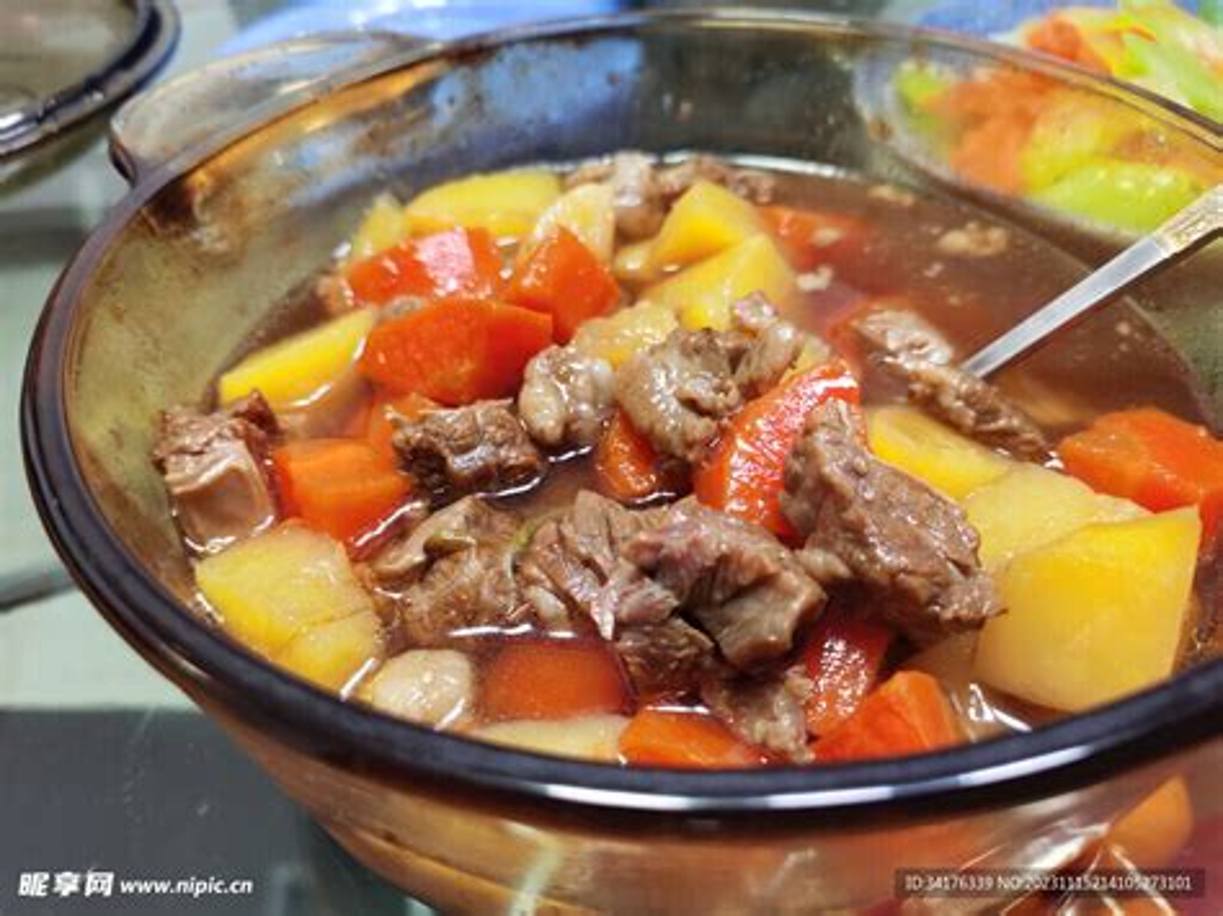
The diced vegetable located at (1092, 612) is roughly 2.9 centimetres across.
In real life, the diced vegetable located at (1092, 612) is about 4.4 centimetres long.
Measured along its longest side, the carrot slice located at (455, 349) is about 4.0 centimetres.
